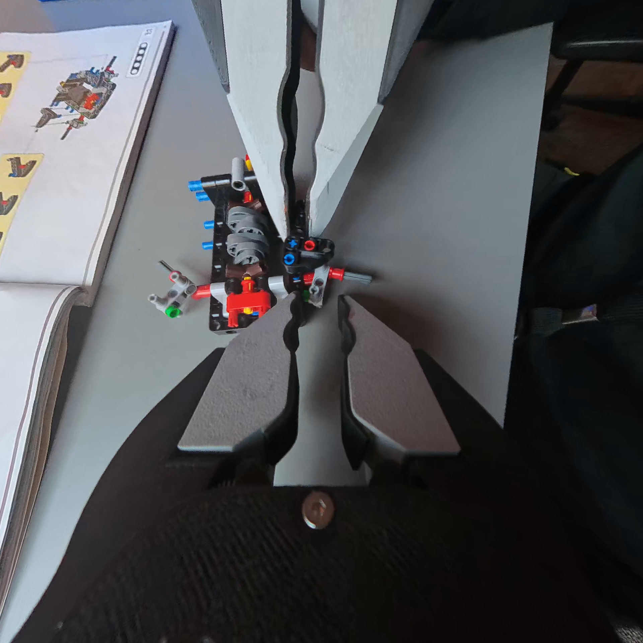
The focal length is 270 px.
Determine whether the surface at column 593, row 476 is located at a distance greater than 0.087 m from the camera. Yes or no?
yes
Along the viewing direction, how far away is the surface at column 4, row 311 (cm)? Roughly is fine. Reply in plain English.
The camera is separated from the surface at column 4, row 311 by 17 cm.
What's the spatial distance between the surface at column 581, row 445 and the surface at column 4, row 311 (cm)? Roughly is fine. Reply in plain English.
Going straight from the surface at column 581, row 445 to the surface at column 4, row 311 covers 35 cm.
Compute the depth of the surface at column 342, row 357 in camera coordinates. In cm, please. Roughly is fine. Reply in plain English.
The estimated depth of the surface at column 342, row 357 from the camera is 15 cm.
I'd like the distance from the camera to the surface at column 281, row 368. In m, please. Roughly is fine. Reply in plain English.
The depth of the surface at column 281, row 368 is 0.09 m.
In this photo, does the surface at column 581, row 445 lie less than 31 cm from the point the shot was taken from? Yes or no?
yes
